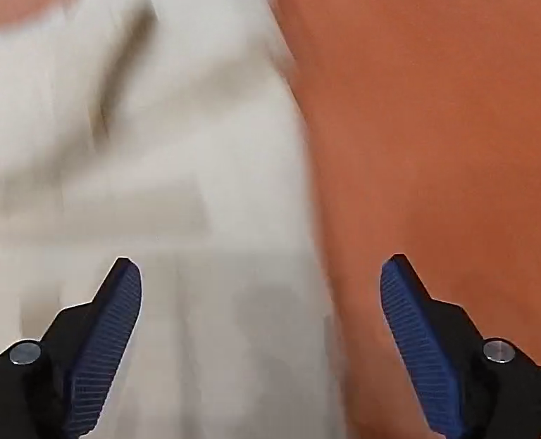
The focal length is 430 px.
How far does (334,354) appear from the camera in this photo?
6.06 inches

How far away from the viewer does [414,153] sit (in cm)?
19.2

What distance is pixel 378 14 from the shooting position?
255 millimetres

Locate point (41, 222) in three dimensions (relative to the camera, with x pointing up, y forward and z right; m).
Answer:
(-0.005, 0.202, -0.116)

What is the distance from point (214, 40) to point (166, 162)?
8.5 cm

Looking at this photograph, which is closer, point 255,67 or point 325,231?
point 325,231

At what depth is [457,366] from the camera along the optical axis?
7.3 centimetres

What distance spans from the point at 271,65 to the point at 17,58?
0.247 meters

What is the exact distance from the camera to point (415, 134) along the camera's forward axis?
197 mm

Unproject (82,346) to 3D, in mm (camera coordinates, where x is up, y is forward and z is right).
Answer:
(-26, 77, -36)

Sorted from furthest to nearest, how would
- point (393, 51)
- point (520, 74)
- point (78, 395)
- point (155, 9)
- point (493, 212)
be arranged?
point (155, 9), point (393, 51), point (520, 74), point (493, 212), point (78, 395)

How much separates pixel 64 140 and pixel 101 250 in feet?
0.297

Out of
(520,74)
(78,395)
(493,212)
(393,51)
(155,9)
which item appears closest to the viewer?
(78,395)

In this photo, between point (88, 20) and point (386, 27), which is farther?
point (88, 20)

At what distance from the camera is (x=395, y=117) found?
8.12 inches

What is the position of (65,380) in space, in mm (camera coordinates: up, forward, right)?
(-30, 69, -36)

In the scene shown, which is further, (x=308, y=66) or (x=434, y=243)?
(x=308, y=66)

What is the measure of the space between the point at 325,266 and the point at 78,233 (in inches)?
4.42

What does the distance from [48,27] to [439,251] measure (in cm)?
36.0

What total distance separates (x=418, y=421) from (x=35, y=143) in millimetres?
251

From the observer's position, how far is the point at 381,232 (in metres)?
0.176

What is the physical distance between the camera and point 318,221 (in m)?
0.188

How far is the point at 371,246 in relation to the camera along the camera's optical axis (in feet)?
0.573
